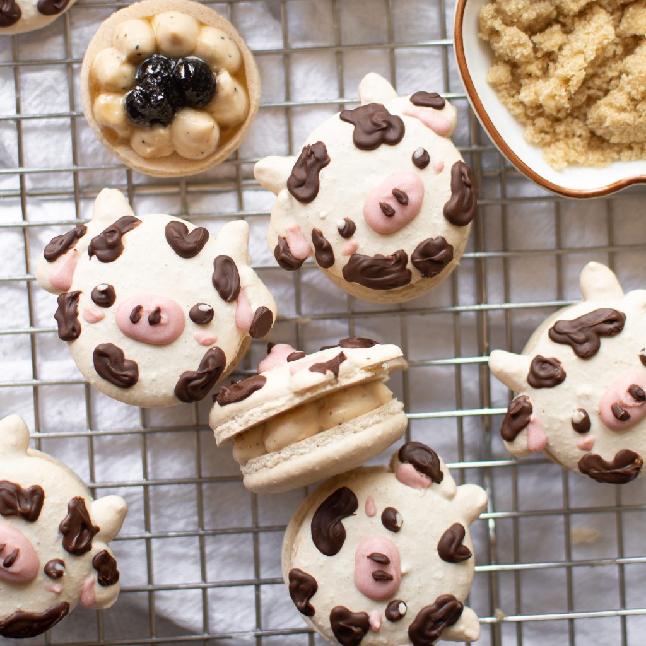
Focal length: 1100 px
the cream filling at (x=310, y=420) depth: 25 centimeters
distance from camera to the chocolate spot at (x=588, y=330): 26 centimeters
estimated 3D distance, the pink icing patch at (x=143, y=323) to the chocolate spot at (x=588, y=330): 11 centimeters
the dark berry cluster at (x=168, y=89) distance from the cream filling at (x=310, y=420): 9 centimeters
